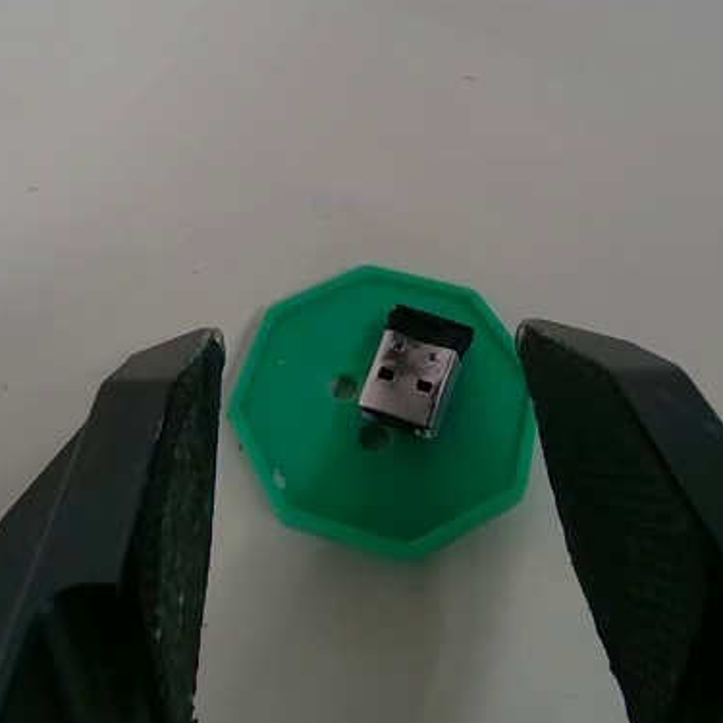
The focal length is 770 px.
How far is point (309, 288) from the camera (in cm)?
14.5
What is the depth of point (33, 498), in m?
0.065
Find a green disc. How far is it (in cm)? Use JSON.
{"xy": [392, 494], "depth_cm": 11.2}
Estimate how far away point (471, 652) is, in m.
0.105
